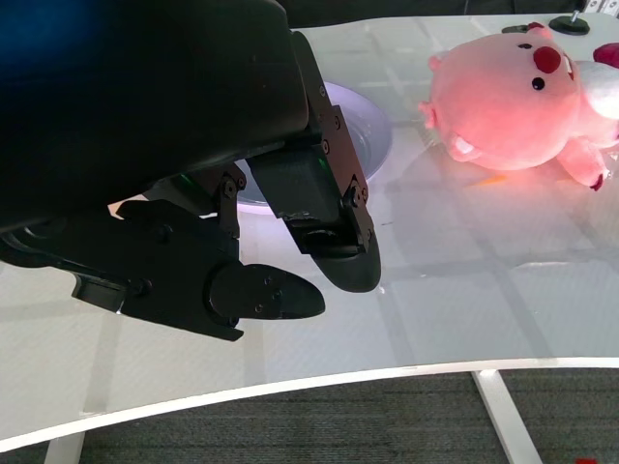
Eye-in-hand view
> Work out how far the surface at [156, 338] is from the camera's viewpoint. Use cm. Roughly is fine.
About 23 cm
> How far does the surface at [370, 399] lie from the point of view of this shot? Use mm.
About 946 mm
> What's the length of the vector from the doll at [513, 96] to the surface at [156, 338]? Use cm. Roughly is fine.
About 30 cm
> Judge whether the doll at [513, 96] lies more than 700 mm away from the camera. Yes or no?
No
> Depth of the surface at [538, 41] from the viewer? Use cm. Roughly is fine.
About 29 cm
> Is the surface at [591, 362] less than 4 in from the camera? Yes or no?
No
